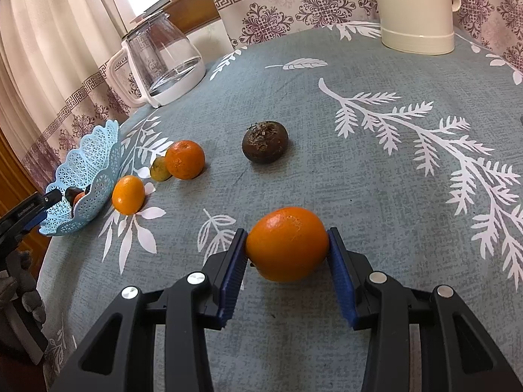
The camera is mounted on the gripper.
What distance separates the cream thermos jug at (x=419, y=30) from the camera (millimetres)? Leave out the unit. 235
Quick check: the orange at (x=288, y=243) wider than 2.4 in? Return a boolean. false
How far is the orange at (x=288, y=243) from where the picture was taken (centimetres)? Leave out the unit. 10.0
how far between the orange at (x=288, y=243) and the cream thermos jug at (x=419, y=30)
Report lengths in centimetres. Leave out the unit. 32.5
